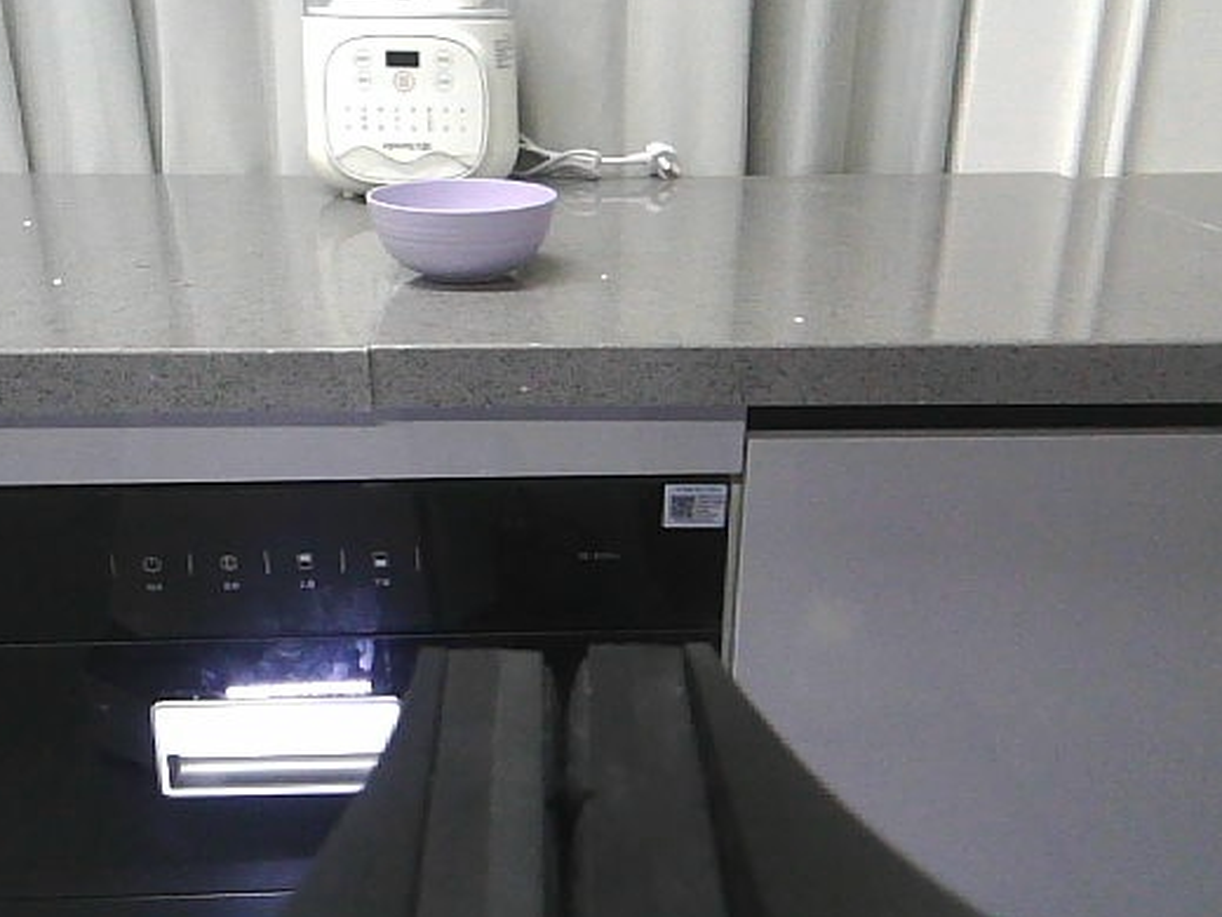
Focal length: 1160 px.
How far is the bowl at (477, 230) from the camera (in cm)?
78.9
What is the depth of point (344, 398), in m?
0.685
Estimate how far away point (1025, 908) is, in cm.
85.9
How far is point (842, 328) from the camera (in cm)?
72.1
